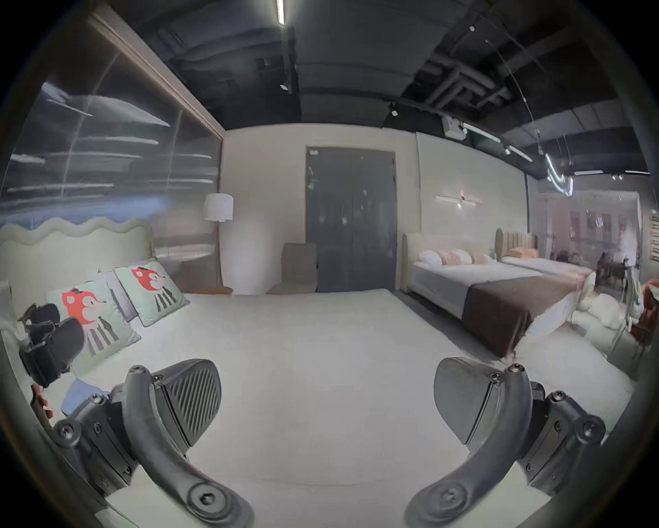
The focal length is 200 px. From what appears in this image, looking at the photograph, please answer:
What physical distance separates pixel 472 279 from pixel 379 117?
103.13 inches

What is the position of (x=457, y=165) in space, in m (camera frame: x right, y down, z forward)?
(2.432, -1.882, 2.875)

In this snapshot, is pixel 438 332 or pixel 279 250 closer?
pixel 438 332

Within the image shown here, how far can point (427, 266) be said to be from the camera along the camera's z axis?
2.492 m

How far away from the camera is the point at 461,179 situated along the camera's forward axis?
9.572ft

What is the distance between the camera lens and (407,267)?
9.575ft

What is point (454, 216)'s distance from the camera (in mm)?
3003

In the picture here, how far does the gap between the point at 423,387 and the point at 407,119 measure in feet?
12.785

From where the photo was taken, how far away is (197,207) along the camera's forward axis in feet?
6.853

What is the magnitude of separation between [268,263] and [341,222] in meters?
1.261

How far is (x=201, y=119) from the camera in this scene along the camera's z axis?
69.03 inches

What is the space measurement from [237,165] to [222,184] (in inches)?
15.03

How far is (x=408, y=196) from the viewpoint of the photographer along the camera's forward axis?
9.568 ft

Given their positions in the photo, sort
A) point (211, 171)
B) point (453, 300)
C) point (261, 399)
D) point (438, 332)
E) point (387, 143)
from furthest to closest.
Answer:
point (387, 143) → point (211, 171) → point (453, 300) → point (438, 332) → point (261, 399)

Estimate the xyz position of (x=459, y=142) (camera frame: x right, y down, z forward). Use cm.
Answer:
(260.3, -245.5, 283.3)

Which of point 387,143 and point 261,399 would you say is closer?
point 261,399

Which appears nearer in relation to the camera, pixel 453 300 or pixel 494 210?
pixel 453 300

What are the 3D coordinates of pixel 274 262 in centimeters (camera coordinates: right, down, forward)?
(-82.1, -3.5, 284.8)

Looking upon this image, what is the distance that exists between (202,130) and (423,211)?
3.602 m

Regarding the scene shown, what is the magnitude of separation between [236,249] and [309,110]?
2354 millimetres

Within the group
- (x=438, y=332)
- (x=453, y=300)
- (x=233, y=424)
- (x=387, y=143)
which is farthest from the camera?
(x=387, y=143)

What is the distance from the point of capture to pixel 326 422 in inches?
14.57

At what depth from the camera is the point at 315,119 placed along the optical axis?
2516 mm
